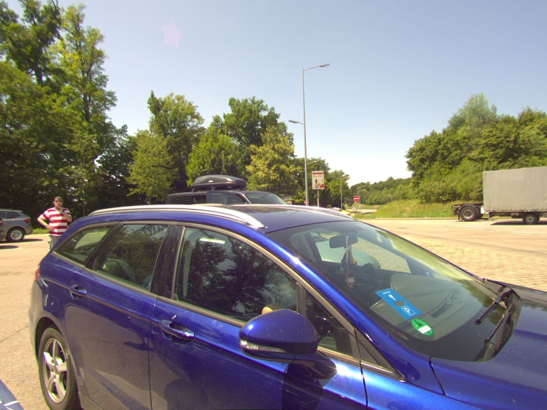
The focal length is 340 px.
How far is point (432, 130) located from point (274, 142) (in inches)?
1326

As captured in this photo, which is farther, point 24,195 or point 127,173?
point 127,173

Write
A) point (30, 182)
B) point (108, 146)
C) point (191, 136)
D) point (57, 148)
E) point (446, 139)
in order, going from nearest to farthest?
1. point (57, 148)
2. point (30, 182)
3. point (108, 146)
4. point (446, 139)
5. point (191, 136)

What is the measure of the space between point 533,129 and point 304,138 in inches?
1177

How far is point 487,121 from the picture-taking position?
43.5 meters

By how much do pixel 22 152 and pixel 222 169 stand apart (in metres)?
17.5

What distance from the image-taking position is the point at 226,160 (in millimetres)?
35026

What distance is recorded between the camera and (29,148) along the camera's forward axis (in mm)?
25095

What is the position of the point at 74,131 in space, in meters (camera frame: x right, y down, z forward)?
(-17.36, -6.19, 28.66)

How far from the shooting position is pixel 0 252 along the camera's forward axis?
1184 cm

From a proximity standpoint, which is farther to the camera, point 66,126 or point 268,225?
point 66,126

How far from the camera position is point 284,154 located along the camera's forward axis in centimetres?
2559

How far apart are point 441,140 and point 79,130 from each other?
146 feet

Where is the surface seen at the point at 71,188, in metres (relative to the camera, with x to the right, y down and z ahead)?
(-17.76, -1.38, 28.99)

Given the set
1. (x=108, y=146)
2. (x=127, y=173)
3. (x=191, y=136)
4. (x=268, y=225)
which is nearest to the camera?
(x=268, y=225)

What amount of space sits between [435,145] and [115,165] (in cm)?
4044

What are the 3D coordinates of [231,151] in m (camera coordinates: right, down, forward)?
(-4.51, -5.59, 36.16)

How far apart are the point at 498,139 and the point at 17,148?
1771 inches

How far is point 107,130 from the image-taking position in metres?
35.7

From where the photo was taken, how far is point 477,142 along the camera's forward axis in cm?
4049

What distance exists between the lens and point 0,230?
12.7 m

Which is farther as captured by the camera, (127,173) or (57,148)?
(127,173)

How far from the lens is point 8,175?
22.7m
